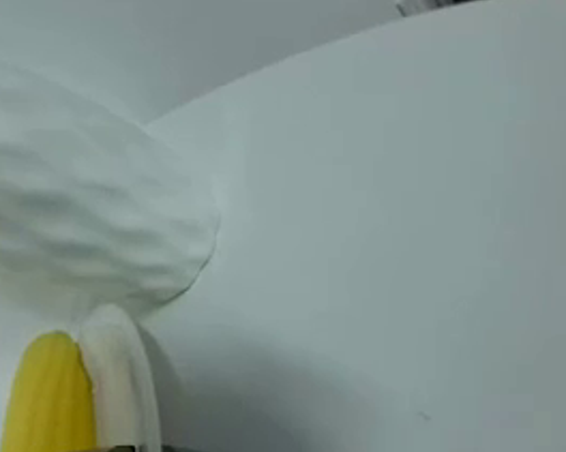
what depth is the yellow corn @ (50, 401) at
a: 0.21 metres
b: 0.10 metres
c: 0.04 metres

b

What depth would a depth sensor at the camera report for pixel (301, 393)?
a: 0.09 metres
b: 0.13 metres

a

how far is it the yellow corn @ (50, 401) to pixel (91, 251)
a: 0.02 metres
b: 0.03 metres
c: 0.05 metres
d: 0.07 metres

d

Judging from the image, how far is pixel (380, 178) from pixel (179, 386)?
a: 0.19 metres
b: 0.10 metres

b

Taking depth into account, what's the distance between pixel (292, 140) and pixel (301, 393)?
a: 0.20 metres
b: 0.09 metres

b

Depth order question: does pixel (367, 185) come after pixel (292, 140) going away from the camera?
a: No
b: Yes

a

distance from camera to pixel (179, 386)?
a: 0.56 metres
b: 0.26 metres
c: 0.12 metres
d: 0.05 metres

c

